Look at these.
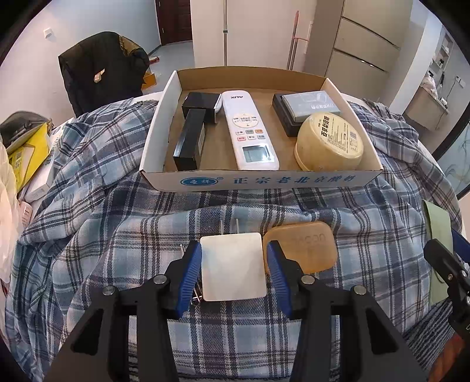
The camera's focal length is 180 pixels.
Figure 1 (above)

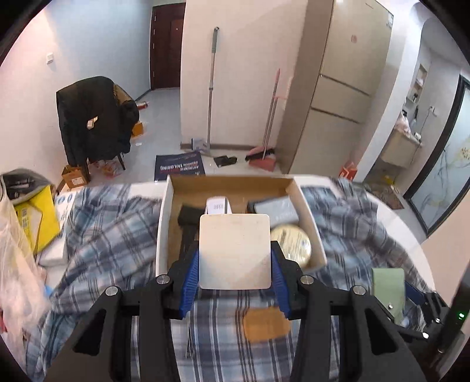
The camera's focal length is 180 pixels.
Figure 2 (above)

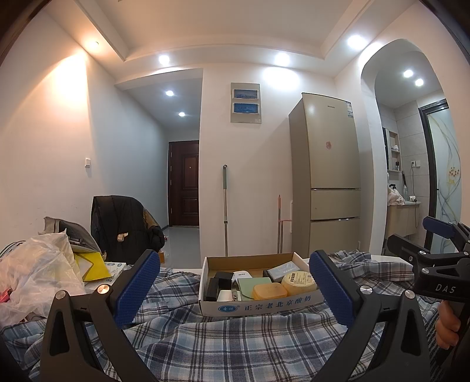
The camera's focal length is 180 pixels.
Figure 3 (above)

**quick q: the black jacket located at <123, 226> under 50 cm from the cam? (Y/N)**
N.

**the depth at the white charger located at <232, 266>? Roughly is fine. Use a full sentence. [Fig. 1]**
The picture puts the white charger located at <232, 266> at a depth of 12 cm.

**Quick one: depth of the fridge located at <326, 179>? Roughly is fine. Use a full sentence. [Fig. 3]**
The camera's distance to the fridge located at <326, 179> comes out to 130 cm.

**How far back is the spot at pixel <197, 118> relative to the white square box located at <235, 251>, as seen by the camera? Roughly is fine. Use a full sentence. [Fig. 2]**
The extra depth of the spot at pixel <197, 118> over the white square box located at <235, 251> is 139 cm.

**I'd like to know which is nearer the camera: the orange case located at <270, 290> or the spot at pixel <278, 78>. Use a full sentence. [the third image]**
Of the orange case located at <270, 290> and the spot at pixel <278, 78>, nearest the camera position is the orange case located at <270, 290>.

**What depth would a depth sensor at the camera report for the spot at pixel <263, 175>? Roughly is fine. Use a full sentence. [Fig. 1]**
The scene depth at the spot at pixel <263, 175> is 14 cm.

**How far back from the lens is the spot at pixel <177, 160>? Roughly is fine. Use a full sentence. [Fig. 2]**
Relative to the camera, the spot at pixel <177, 160> sits at a depth of 158 cm.

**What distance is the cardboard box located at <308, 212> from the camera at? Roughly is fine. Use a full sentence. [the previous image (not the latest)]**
Judging by eye, the cardboard box located at <308, 212> is 29 cm from the camera.

